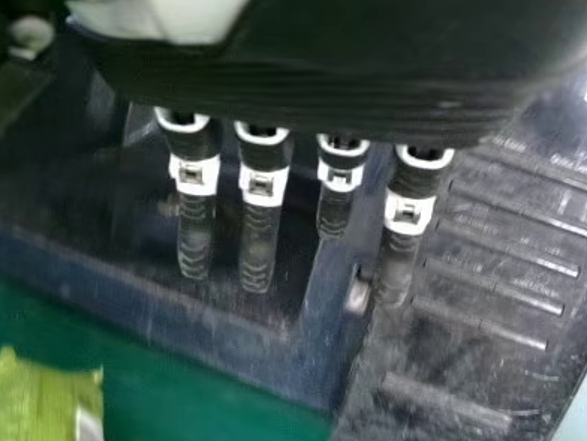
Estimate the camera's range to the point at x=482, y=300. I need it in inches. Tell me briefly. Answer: The camera is separated from the point at x=482, y=300 by 8.7 in.
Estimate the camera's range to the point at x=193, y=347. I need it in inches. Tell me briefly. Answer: The camera is separated from the point at x=193, y=347 by 12.2 in.
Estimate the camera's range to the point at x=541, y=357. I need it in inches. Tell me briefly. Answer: The camera is separated from the point at x=541, y=357 by 8.6 in.
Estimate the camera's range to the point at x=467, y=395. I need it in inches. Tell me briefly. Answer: The camera is separated from the point at x=467, y=395 by 9.1 in.
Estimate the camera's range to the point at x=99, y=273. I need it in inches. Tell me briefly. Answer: The camera is separated from the point at x=99, y=273 by 12.7 in.
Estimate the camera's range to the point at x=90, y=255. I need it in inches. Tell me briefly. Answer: The camera is separated from the point at x=90, y=255 by 12.9 in.
